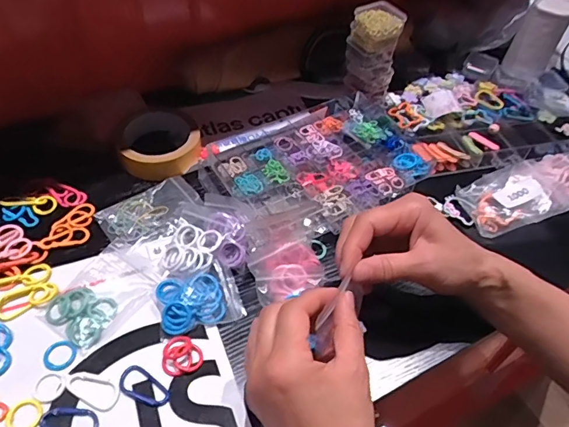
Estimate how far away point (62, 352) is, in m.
0.383
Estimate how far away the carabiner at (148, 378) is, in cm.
37.4
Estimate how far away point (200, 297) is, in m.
0.411
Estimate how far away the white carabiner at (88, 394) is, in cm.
37.1
